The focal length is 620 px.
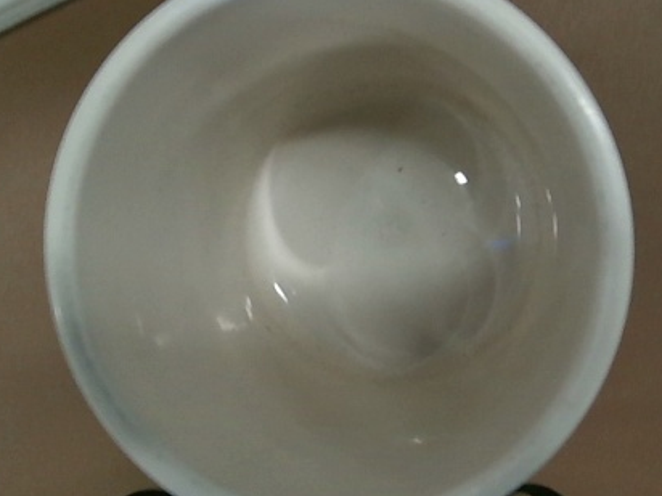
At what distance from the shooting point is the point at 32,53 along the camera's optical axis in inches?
8.96

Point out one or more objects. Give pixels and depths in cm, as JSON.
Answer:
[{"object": "mug", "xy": [338, 244], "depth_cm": 19.0}]

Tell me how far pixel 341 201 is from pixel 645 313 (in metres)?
0.107

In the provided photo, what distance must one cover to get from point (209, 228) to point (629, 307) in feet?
0.445

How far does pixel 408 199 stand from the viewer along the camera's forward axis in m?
0.185

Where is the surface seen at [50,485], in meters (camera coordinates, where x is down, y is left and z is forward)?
(0.094, 0.110, 0.262)

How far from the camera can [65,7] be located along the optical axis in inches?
8.67

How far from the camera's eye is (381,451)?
130 mm

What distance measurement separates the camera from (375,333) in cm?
18.9

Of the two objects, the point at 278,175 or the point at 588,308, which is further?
the point at 278,175

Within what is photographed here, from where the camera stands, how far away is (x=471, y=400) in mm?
150

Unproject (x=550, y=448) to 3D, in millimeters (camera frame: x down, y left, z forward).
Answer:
(32, -35, 98)

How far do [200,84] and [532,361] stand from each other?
3.60 inches

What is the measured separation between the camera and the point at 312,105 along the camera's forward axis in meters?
0.172

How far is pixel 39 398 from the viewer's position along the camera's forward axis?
0.839ft

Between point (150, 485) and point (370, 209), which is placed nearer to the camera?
point (370, 209)

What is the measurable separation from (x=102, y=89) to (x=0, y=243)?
0.159 meters
